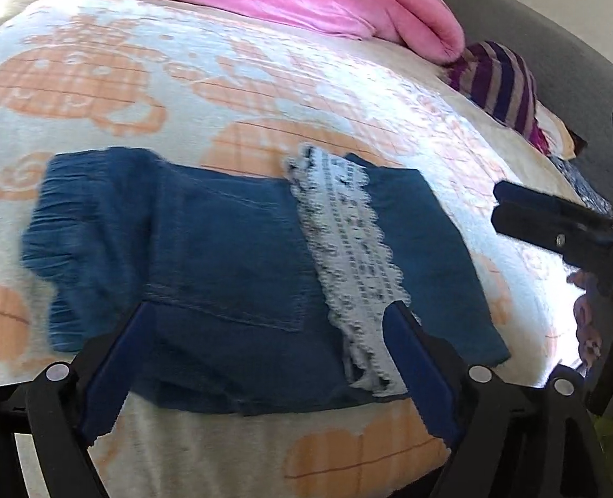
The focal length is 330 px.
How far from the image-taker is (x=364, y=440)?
185 mm

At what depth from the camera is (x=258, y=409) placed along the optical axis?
0.522ft

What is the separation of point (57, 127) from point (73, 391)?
0.27 metres

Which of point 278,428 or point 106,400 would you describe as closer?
point 106,400

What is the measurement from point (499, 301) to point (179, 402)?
319 millimetres

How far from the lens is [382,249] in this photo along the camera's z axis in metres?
0.26

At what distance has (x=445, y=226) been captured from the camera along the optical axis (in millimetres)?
312

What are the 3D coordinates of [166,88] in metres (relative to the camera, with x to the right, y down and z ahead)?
(-0.156, -0.181, 0.320)

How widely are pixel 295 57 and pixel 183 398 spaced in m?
0.57

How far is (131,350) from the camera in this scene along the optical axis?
8.6 centimetres

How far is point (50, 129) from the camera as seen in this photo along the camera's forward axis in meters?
0.22

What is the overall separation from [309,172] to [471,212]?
270 mm

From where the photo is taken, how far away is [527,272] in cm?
37.7

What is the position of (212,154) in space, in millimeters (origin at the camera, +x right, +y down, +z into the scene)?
(-84, -84, 281)

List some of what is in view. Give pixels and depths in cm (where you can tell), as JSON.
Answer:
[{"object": "pants", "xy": [249, 277], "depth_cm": 19.2}, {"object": "blanket", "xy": [99, 88], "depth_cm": 27.5}, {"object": "lace band", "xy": [347, 252]}]

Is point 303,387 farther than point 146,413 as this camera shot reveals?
Yes

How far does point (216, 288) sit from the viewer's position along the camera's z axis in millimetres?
166

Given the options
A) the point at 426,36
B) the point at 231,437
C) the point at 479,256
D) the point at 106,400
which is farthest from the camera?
the point at 426,36
